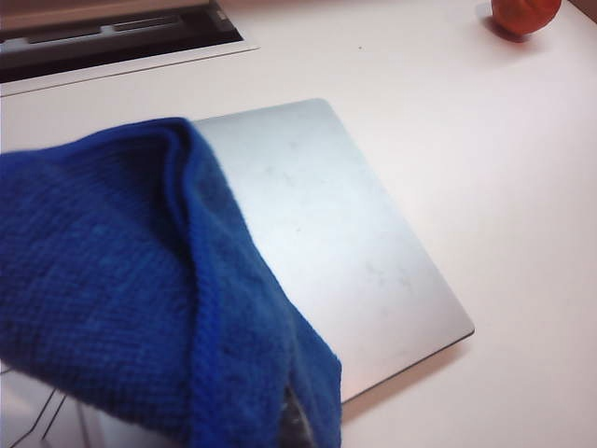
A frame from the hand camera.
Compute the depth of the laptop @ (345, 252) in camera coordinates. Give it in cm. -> 30.0
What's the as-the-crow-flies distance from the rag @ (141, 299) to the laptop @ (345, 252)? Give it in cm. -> 21.3
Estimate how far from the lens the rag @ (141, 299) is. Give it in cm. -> 9.7
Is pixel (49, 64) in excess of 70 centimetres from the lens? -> no
